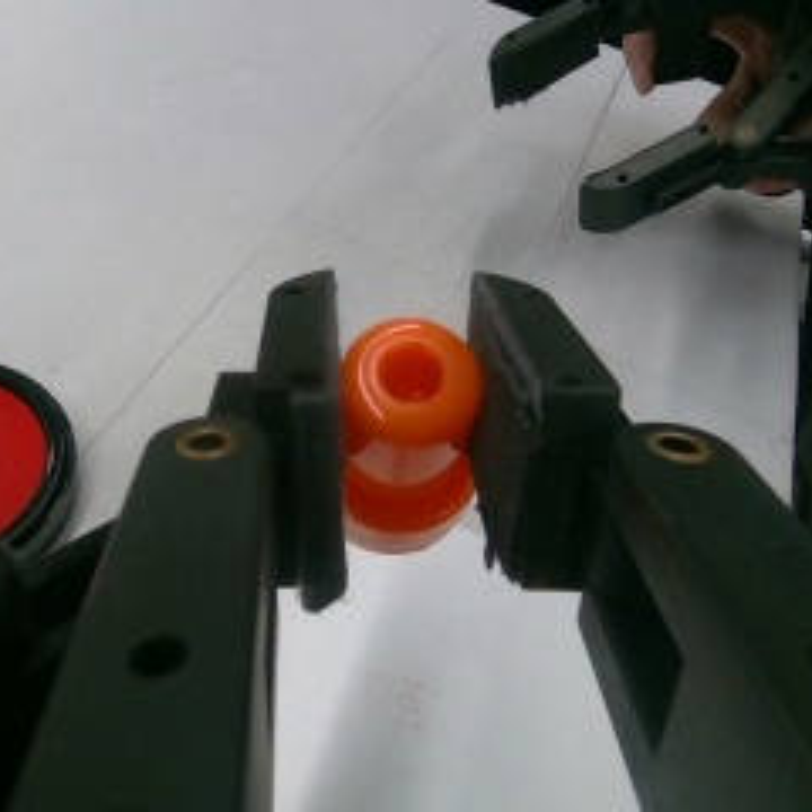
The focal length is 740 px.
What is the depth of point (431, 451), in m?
0.103
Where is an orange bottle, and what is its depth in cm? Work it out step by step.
Pixel: (407, 363)
Endpoints: (412, 319), (412, 549)
Size in the image = 549 - 319 = 230 px
Real size ≈ 3.5 cm
Distance = focal length · real size / size in the image = 740 · 3.5 / 230 = 11.3 cm
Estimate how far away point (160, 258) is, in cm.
25.4
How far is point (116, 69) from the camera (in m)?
0.317
